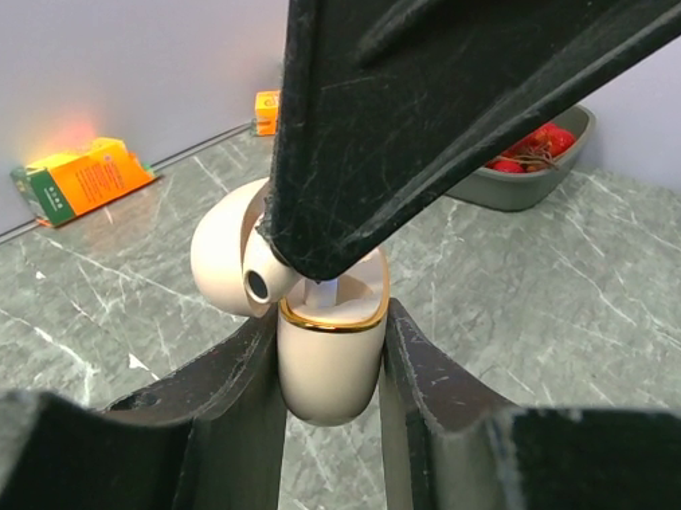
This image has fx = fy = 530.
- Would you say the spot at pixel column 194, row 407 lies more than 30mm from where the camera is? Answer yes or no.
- yes
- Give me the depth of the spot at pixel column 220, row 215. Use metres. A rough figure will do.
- 0.10m
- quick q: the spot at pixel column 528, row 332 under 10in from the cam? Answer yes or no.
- no
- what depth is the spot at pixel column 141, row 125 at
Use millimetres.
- 772mm
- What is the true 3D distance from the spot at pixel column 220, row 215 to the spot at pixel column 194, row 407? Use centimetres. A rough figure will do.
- 4cm
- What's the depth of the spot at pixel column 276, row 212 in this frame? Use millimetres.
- 85mm
